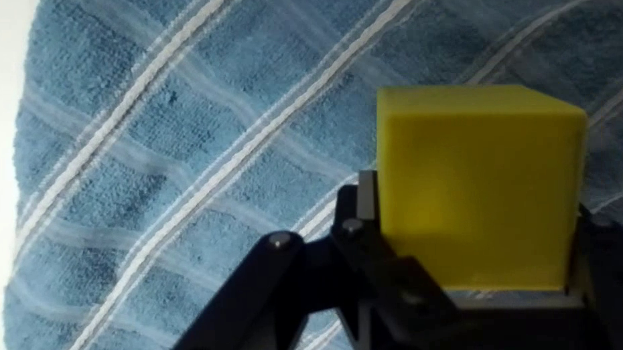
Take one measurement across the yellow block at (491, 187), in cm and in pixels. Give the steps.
Actual span ~ 5.2 cm
Opposite edges: (378, 187), (579, 187)
Span in the image = 579 - 378 = 201 px
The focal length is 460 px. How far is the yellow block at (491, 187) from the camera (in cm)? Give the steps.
Depth = focal length * actual span / span in the image = 460 * 5.2 / 201 = 11.9 cm
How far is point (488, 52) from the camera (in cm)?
21.1
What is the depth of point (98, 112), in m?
0.200
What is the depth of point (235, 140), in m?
0.218
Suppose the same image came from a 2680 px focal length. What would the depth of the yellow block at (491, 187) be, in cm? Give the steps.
Depth = focal length * actual span / span in the image = 2680 * 5.2 / 201 = 69.3 cm
